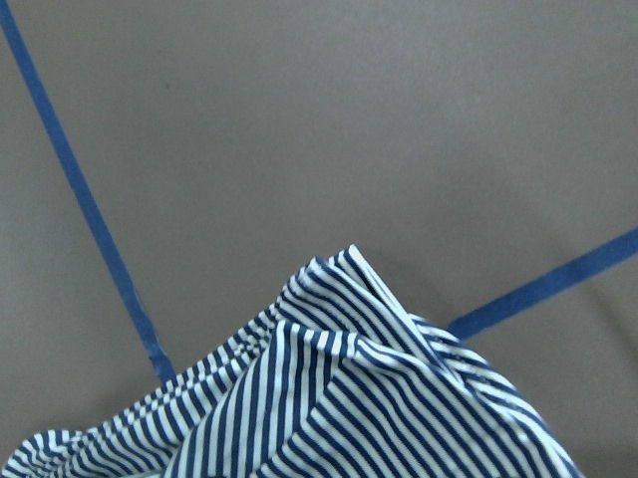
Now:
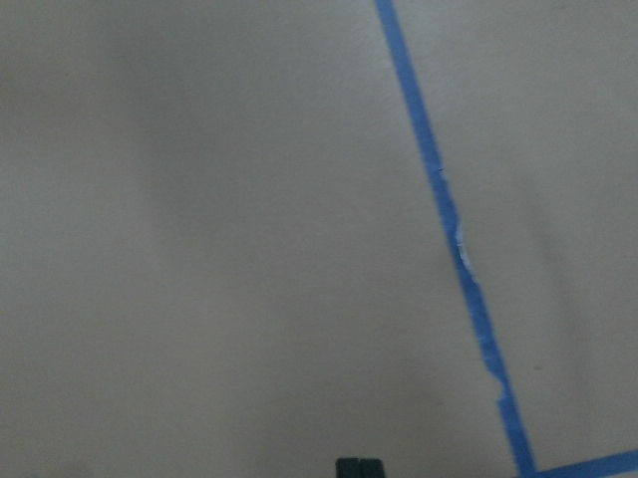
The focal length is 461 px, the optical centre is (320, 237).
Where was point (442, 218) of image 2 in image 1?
out of view
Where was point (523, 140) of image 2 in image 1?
out of view
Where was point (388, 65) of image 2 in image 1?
out of view
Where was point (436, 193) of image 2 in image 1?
out of view
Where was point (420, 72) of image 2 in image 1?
out of view
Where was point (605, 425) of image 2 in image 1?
out of view
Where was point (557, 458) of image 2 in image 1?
out of view
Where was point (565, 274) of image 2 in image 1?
out of view
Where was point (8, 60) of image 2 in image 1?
out of view
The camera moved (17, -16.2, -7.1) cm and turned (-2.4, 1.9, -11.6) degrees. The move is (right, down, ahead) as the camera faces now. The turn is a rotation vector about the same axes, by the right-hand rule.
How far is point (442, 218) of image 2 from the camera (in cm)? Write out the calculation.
In image 1: out of view, so can't triangulate
Depth ≈ 26.6 cm
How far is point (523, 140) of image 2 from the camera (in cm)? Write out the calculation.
In image 1: out of view, so can't triangulate
Depth ≈ 26.1 cm
